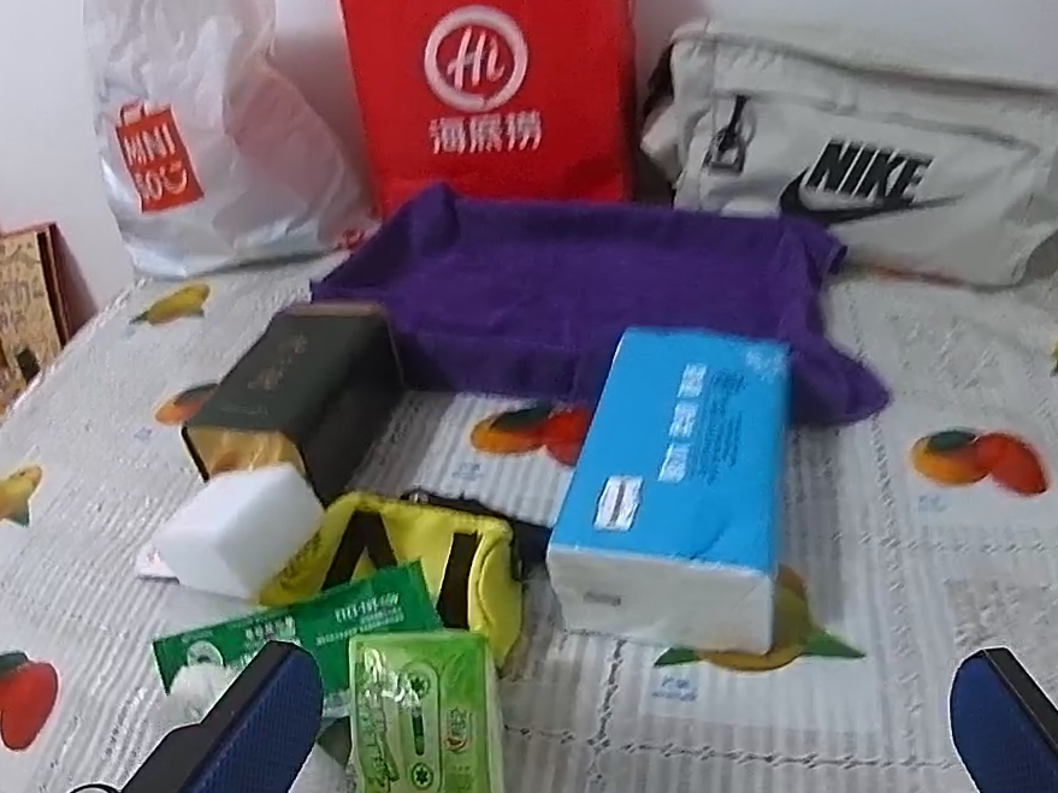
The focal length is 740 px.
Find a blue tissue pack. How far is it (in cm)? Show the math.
Pixel: (666, 539)
Edges: (571, 480), (779, 496)
Apparent size = sqrt((779 - 571)^2 + (496 - 480)^2) = 209 px
Physical size: about 8.5 cm
Distance from the camera = focal length * physical size / apparent size = 740 * 8.5 / 209 = 30.1 cm
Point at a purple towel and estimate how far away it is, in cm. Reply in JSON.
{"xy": [498, 294], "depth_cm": 52.8}
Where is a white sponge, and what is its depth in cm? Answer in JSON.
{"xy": [244, 522], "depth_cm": 25.2}
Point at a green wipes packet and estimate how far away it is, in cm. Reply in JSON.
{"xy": [425, 708], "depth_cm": 23.7}
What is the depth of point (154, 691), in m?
0.278
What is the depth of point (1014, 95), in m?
0.487
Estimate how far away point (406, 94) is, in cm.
54.8
